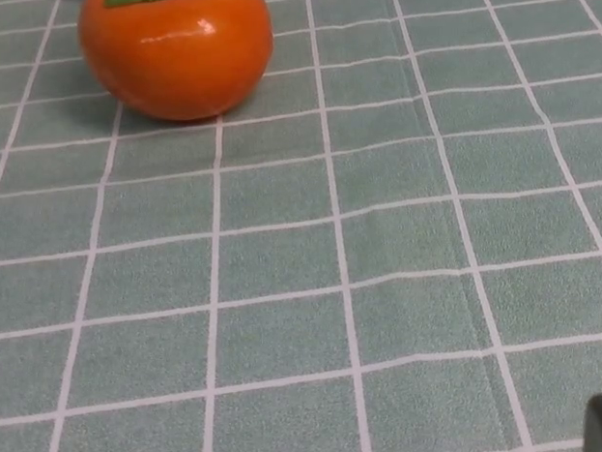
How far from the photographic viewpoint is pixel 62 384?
303mm

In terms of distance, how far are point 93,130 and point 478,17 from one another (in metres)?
0.21

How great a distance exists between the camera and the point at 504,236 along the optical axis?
331 millimetres

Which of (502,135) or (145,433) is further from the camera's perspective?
(502,135)

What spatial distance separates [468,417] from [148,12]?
0.22 metres

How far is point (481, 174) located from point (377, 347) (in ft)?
0.34

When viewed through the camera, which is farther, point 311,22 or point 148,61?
point 311,22

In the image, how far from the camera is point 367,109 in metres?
0.41

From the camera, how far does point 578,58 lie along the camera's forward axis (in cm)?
42.1

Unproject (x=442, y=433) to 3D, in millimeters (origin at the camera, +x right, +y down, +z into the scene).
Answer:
(43, 64, 266)

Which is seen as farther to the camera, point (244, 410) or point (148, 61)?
point (148, 61)

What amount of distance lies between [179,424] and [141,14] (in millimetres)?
182

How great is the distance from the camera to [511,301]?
30.5 centimetres

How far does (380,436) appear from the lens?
0.882 ft

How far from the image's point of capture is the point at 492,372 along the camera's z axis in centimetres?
28.2

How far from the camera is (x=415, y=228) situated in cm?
34.0

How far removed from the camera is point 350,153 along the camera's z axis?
383 millimetres

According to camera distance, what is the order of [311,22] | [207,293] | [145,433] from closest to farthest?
[145,433]
[207,293]
[311,22]

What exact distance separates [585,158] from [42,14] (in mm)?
330

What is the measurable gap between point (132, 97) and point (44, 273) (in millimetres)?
91

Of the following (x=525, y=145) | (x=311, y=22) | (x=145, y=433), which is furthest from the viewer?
(x=311, y=22)

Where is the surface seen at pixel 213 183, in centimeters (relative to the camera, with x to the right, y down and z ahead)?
(-3.7, -1.8, 38.0)

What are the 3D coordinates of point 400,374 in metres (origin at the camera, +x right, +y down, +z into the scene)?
(0.033, 0.049, 0.286)
